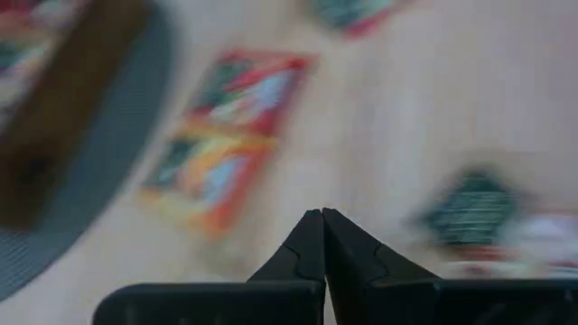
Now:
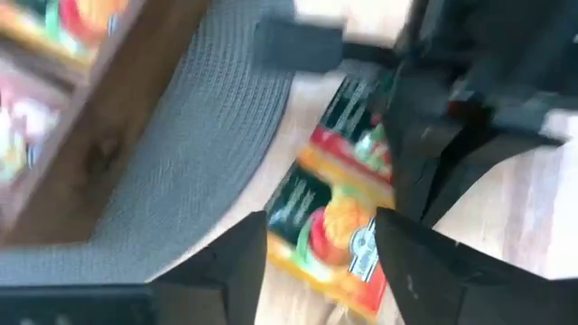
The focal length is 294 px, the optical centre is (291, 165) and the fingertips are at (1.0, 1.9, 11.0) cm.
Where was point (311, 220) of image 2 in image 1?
[176, 172]
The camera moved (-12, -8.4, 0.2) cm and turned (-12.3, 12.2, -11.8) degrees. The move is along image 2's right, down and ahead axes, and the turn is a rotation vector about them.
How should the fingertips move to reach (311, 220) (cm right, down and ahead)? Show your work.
Same point in image 1: (176, 172)
Lens distortion: small
With the camera's turn undone = (176, 172) rotated by (12.3, -12.2, 11.8) degrees = (100, 71)
Disparity in x = 100 - 311 = -211 px
Pixels from centre = 100 - 291 = -191 px
Depth = (focal length * move right - pixels from centre * move ahead) / disparity = (294 * (-12) - (-191) * 0.2) / (-211) = (-3528 - (-38.2)) / (-211) = -3489.8 / (-211) = 16.5 cm
Right of the camera = (x - centre x) * depth / focal length = (311 - 291) * 16.5 / 294 = 1.1 cm
Down from the camera = (y - centre y) * depth / focal length = (220 - 165) * 16.5 / 294 = 3.1 cm
Offset = (right, down, depth) - fingertips = (1.1, 3.1, 16.5) - (1.0, 1.9, 11.0) = (0.1, 1.2, 5.5) cm
Is that point where the fingertips would close? no
